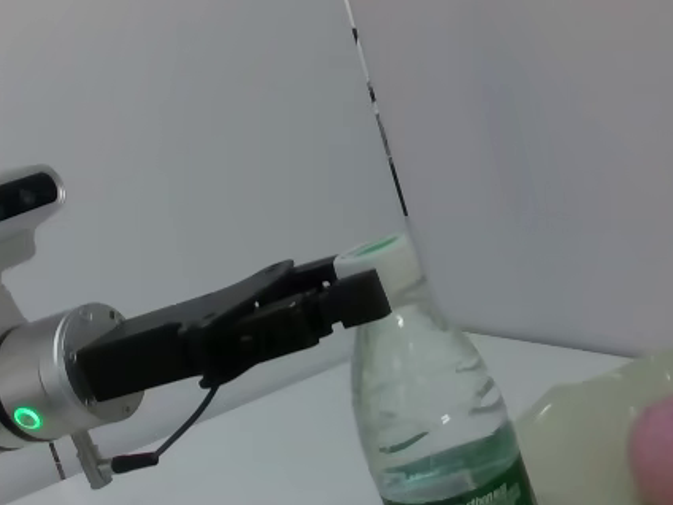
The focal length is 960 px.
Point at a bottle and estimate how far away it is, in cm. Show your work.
Location: (442, 453)
Opposite edges: (375, 481), (515, 434)
Size in the image = sqrt((515 - 375)^2 + (481 - 434)^2) = 148 px
True size ≈ 5.9 cm
Depth = focal length * true size / size in the image = 960 * 5.9 / 148 = 38.3 cm
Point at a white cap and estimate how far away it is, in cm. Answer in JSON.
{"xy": [392, 256], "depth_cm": 36.7}
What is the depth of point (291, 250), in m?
0.948
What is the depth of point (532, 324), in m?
0.854
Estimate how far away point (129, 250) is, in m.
0.892
